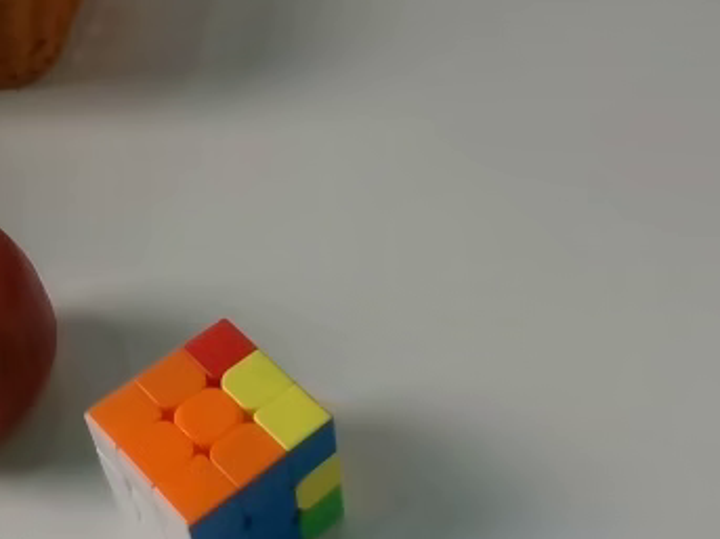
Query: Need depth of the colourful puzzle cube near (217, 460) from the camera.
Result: ~0.367 meters
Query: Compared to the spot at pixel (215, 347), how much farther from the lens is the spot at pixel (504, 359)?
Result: ~0.060 meters
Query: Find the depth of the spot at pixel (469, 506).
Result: ~0.417 meters
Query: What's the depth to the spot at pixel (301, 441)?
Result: ~0.370 meters
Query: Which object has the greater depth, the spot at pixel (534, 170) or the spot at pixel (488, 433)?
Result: the spot at pixel (534, 170)
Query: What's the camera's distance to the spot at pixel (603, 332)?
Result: ~0.461 meters
